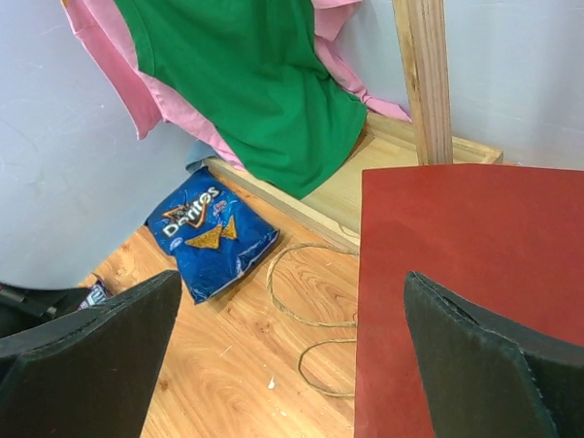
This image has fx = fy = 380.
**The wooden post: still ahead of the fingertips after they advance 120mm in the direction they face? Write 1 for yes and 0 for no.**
1

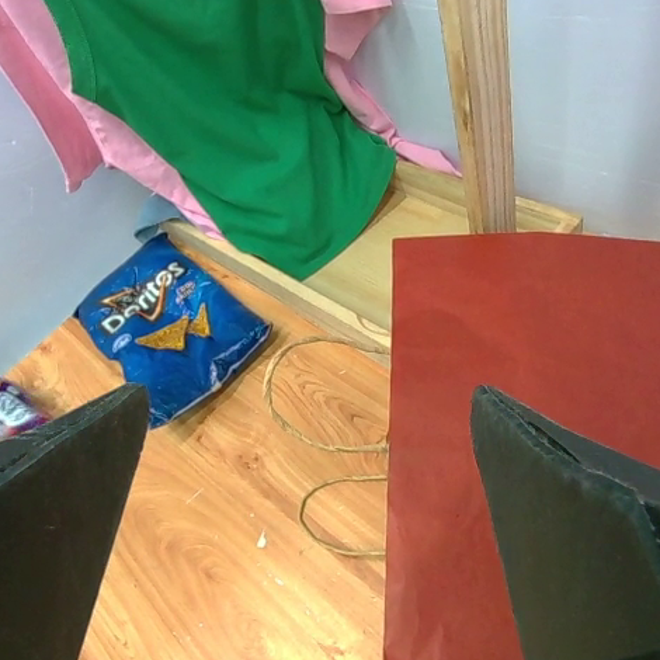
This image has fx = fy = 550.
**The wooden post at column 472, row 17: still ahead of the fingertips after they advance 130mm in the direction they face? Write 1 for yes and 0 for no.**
1

